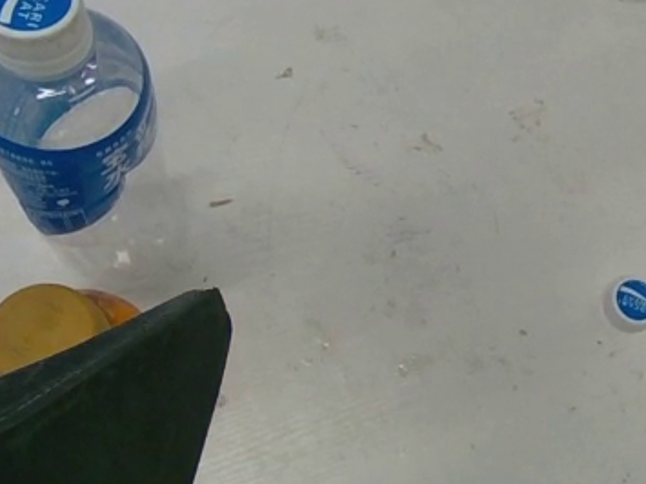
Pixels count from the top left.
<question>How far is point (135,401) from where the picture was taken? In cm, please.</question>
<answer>roughly 11.9 centimetres</answer>
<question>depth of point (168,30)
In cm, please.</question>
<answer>roughly 50.3 centimetres</answer>
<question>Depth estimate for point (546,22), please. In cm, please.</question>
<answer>roughly 51.3 centimetres</answer>
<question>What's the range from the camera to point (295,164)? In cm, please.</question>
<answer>roughly 47.3 centimetres</answer>
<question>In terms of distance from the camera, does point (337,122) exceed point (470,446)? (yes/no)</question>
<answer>yes</answer>
